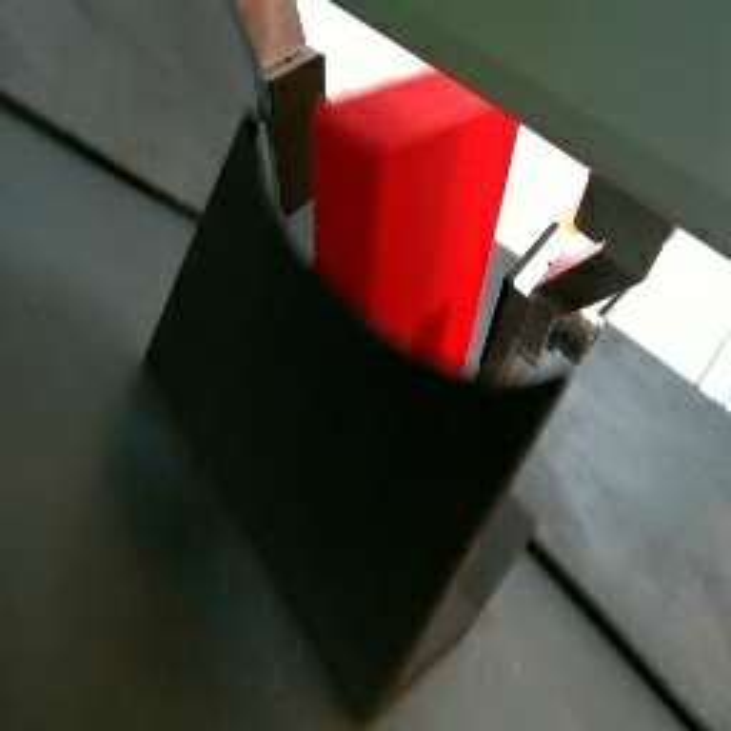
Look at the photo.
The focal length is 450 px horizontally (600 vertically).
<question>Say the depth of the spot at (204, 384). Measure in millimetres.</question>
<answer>143</answer>
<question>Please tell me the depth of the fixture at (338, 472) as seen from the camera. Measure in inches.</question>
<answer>4.5</answer>
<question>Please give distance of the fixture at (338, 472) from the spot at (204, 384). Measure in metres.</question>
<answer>0.055</answer>
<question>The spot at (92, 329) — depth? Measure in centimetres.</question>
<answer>15.1</answer>
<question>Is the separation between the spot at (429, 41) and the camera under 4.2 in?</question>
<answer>yes</answer>
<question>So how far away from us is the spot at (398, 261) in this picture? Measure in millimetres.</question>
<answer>122</answer>
